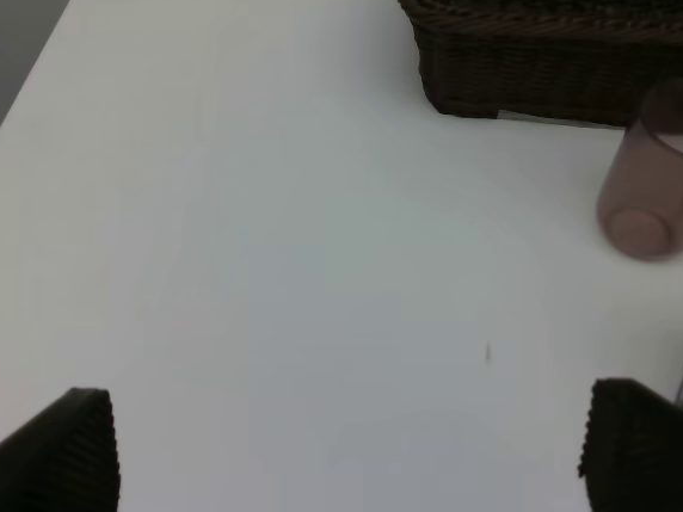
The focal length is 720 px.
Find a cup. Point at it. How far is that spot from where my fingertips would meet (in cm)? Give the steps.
Where the fingertips would meet: pixel (350, 406), depth ≈ 12.4 cm
Cup: pixel (652, 201), depth ≈ 41.8 cm
Ahead = object depth - fingertip depth = 41.8 - 12.4 = 29.4 cm
Right of the fingertips ≈ 18.1 cm
Down from the fingertips ≈ -4.7 cm
Distance = sqrt(ahead^2 + right^2 + down^2) = sqrt(29.4^2 + 18.1^2 + (-4.7)^2) = 34.8 cm
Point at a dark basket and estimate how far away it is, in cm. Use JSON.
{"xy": [541, 28], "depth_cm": 44.6}
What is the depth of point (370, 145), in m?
0.52
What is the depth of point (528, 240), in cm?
46.7
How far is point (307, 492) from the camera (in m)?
0.36
